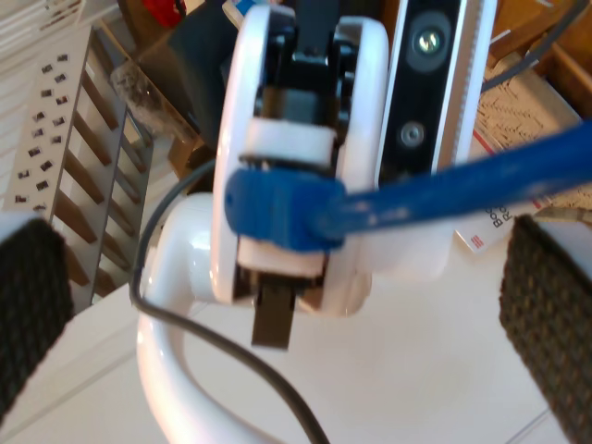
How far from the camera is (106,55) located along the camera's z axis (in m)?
3.698

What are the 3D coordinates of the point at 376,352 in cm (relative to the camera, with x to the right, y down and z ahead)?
(17.6, 31.6, 134.0)

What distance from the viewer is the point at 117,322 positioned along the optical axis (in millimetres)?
1403

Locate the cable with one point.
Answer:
(435, 198)

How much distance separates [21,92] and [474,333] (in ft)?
10.987

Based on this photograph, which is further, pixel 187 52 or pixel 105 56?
pixel 105 56

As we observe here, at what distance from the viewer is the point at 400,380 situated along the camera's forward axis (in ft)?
4.295

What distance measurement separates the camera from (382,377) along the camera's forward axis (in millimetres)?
1315

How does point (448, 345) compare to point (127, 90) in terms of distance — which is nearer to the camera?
point (448, 345)

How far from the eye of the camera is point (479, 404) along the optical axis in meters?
1.262

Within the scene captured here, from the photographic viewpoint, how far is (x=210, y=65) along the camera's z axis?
6.215 ft

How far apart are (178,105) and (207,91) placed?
1345 mm

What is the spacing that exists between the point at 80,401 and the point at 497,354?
973 millimetres

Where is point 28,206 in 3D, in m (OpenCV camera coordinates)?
(-1.499, -0.072, 3.101)

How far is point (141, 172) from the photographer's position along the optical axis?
4.436m

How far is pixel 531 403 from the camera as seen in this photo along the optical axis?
124.4cm

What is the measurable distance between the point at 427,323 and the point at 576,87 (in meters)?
0.665

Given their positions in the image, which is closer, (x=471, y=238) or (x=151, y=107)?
(x=471, y=238)
